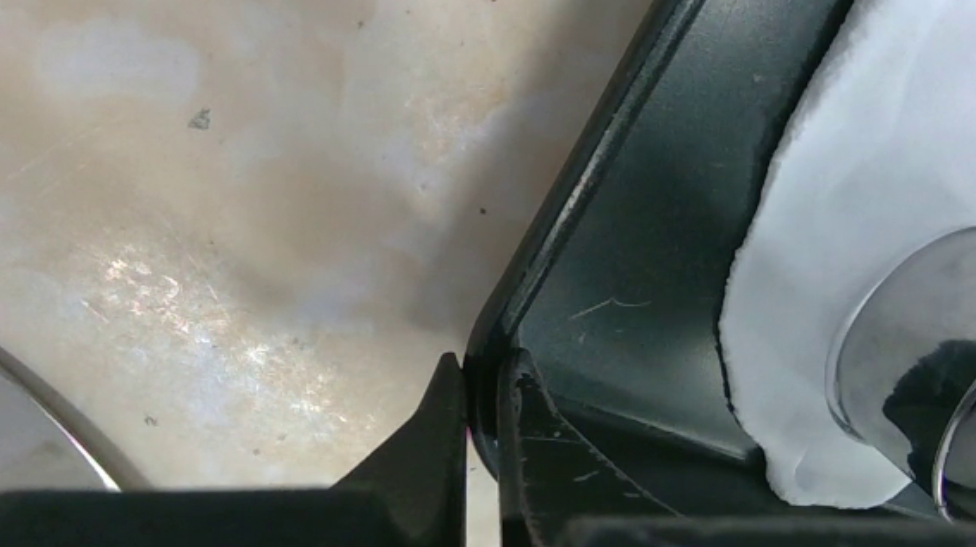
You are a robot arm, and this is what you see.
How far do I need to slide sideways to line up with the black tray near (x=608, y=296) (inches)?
right by 1.0 inches
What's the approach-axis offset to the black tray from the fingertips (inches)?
0.9 inches
